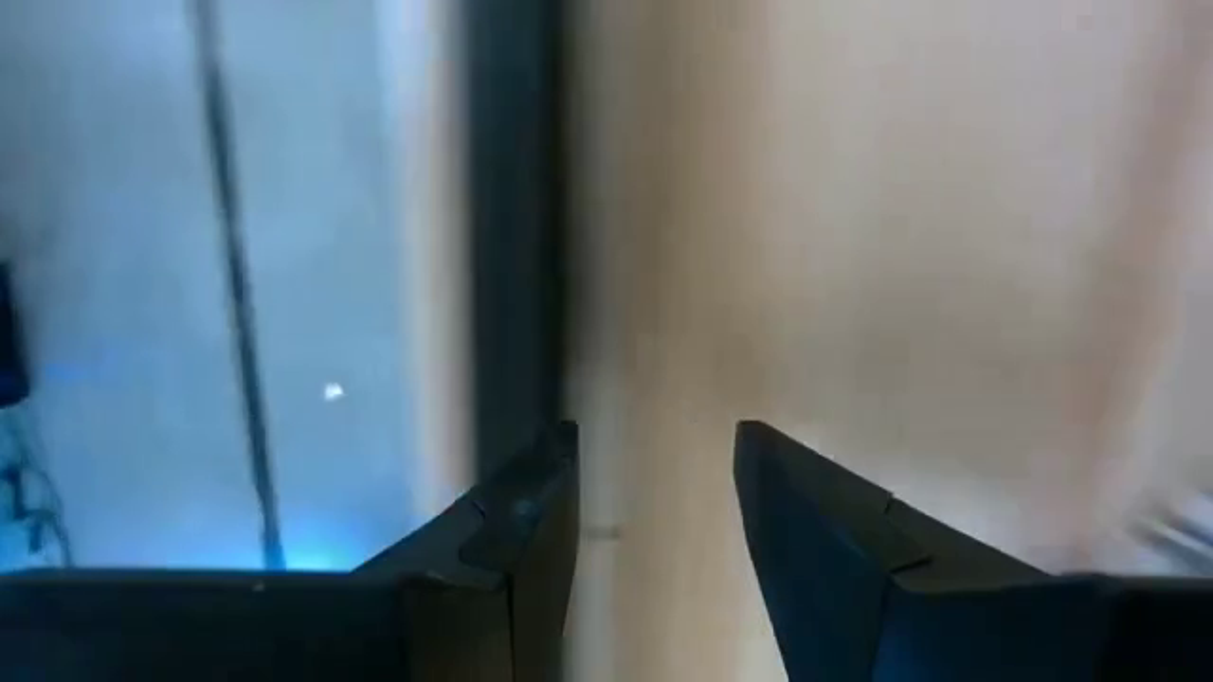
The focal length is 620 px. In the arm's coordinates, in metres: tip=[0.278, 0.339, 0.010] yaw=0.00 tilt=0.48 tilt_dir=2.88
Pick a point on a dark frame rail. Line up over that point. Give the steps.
Dark frame rail: pixel (514, 211)
Where the gripper would land: (685, 436)
Gap right in the image ≈ -0.032 m
Gap up in the image ≈ 0.042 m
Image right, in the arm's axes = (cos(yaw), sin(yaw)) = (cos(0.00), sin(0.00)) = (1.000, 0.000)
Image up, in the arm's axes = (-sin(yaw), cos(yaw)) = (0.000, 1.000)
Move = gap right * image right + gap up * image up = -0.032 * (1.000, 0.000) + 0.042 * (0.000, 1.000) = (-0.032, 0.042) m
Target = tip + move = (0.278, 0.339) + (-0.032, 0.042) = (0.246, 0.381) m
Length of the move = sqrt((-0.032)^2 + 0.042^2) = 0.053 m
Lined up before moving (within 0.02 m)? 0.053 >= 0.02, so no
